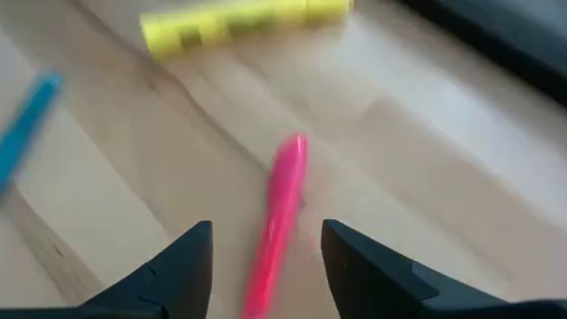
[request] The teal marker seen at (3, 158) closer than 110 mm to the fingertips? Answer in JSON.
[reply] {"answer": false}
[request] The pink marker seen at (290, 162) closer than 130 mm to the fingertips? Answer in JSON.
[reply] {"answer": true}
